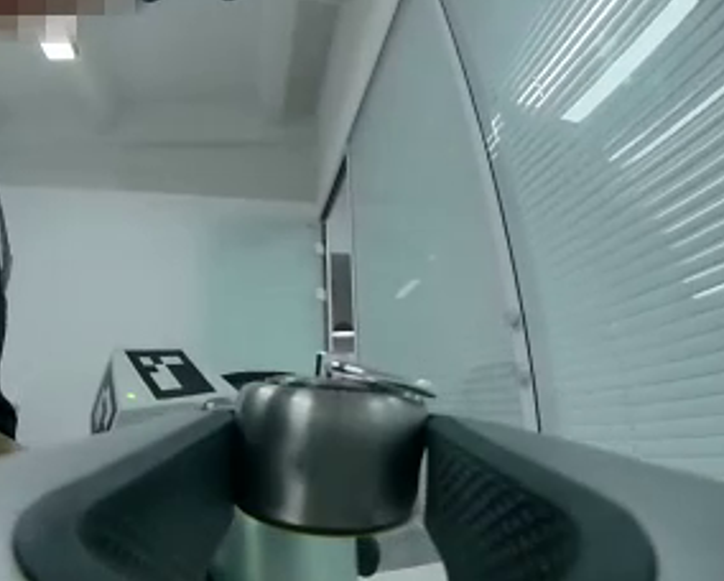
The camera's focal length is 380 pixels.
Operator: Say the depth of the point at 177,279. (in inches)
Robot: 98.0 inches
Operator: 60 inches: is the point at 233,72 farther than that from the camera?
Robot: yes
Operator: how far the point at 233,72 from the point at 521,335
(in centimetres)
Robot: 292.3 centimetres
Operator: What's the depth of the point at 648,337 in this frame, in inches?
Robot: 17.2 inches
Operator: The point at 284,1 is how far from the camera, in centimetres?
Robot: 198.0 centimetres
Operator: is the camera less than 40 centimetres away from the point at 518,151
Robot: no
